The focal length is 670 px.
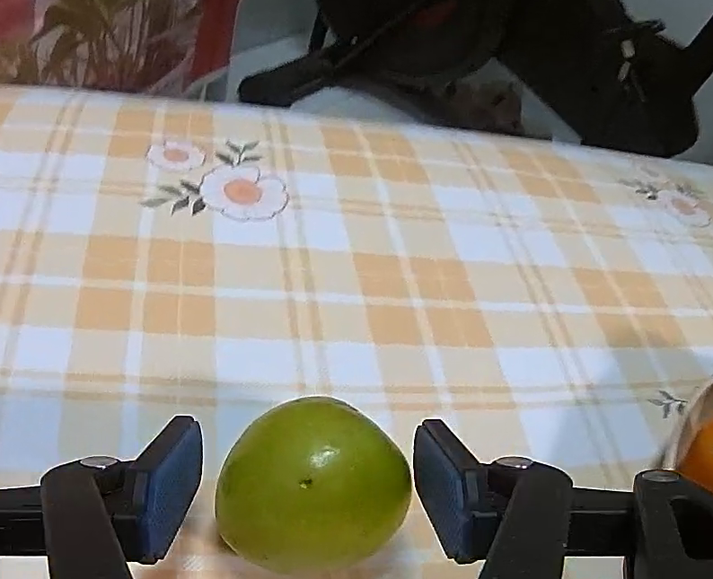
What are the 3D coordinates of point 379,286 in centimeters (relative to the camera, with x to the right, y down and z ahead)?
(0.9, -0.1, 26.0)

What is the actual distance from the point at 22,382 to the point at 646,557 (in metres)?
0.182

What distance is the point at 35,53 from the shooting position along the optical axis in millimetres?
594

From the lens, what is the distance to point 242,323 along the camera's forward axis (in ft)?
0.754

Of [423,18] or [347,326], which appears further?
[423,18]

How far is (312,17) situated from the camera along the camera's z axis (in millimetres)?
1511

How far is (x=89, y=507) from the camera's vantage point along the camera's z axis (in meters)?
0.083

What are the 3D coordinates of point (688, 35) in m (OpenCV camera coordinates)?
(0.677, -0.502, 1.165)

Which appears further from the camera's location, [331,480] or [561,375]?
[561,375]

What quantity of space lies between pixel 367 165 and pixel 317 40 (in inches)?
49.45

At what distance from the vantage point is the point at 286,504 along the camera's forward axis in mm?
137

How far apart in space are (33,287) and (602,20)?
0.907 m

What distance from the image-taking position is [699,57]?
37.38 inches

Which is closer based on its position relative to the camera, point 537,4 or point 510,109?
point 537,4

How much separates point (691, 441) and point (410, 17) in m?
1.172

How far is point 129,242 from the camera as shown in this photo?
0.245 m

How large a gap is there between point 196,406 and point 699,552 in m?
0.155

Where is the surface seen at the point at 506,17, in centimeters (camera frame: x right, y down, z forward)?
(27.9, -49.1, 113.2)

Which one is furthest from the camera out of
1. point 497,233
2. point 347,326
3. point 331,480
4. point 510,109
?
point 510,109

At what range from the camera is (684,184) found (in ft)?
1.314

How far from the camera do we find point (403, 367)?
0.233 metres

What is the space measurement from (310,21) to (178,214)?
4.568 ft

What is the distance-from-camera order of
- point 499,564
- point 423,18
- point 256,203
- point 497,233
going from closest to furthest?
1. point 499,564
2. point 256,203
3. point 497,233
4. point 423,18
